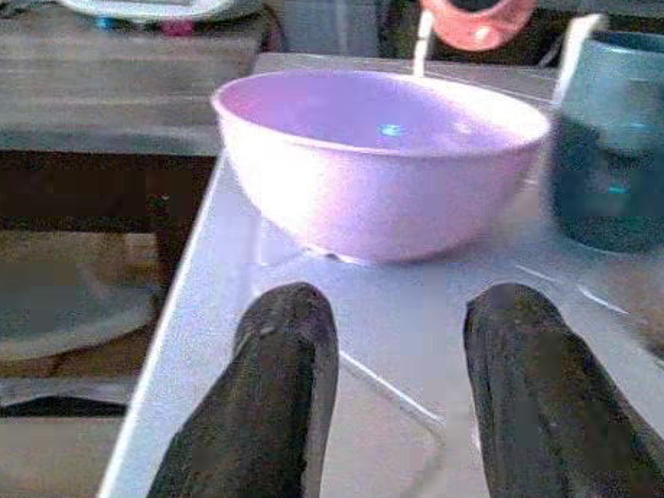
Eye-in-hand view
- If I'm looking through this camera, how far away is the spot at pixel <663, 173>? Use inches. No need to be exact. Reply in plain English.
- The depth is 9 in.
- Depth reading at the spot at pixel <332, 329>? Use inches. No need to be exact. Reply in plain English.
- Roughly 4 in from the viewpoint.
- Tell me how far into the scene the spot at pixel <127, 146> sits, measured from the camera. Use inches. No need to be exact. Reply in plain English.
- 17 in from the camera.
- What is the Euclidean distance between the spot at pixel <332, 329> and the spot at pixel <619, 189>? Use inches. No need to be exact. Reply in plain English.
- Approximately 8 in.
- closest to cam between the spot at pixel <71, 339> and the spot at pixel <179, 127>? Reply in plain English.
- The spot at pixel <179, 127> is nearer the lens.
- Where along the depth axis is the spot at pixel <153, 15>, counting from the camera? Use inches. No need to be exact. Reply in plain English.
- About 28 in.
